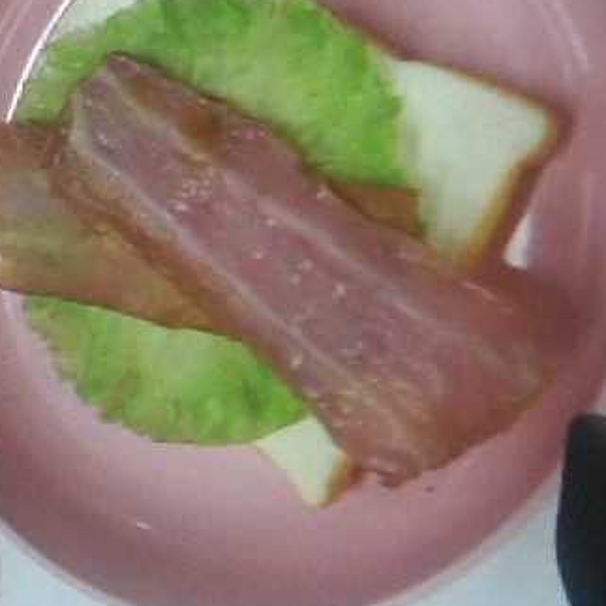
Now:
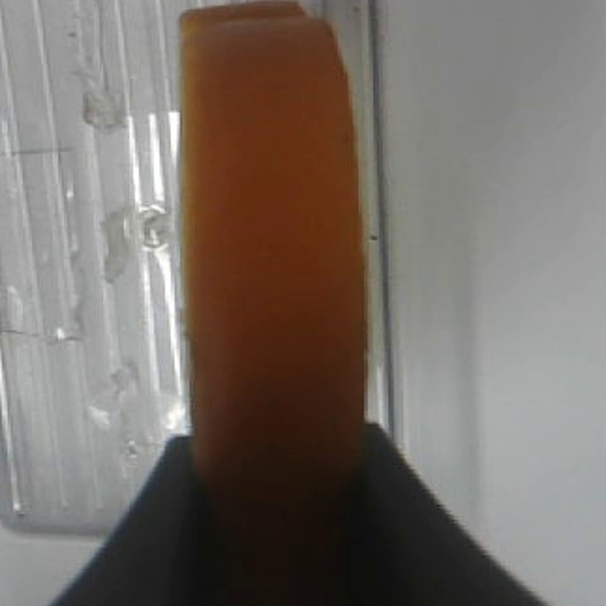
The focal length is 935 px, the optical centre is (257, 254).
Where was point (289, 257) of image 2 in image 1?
moved
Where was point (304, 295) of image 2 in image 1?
moved
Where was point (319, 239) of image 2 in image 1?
moved
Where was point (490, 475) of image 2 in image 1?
out of view
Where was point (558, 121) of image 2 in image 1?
out of view
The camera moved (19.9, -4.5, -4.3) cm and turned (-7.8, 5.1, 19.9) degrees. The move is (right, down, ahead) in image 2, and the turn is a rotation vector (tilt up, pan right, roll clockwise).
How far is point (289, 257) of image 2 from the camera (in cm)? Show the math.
In image 1: it moved, so can't triangulate
Depth by eye: about 9.1 cm
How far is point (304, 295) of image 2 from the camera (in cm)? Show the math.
In image 1: it moved, so can't triangulate
Depth by eye: about 9.2 cm
